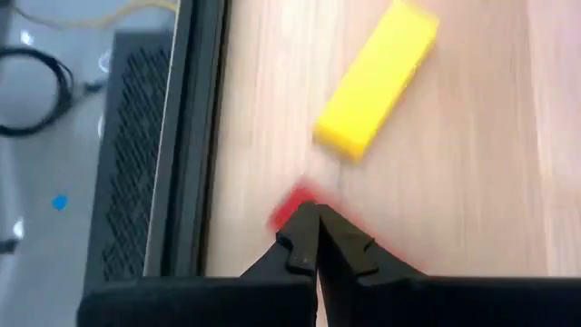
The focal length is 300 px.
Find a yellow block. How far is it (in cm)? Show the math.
Location: (396, 48)
Edges: (353, 64), (400, 93)
Size in the image = sqrt((400 - 353)^2 + (93 - 64)^2) = 55 px
True size ≈ 2.5 cm
Depth = focal length * true size / size in the image = 300 * 2.5 / 55 = 13.6 cm
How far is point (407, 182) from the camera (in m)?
0.141
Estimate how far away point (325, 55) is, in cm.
15.4
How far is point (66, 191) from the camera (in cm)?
103.9
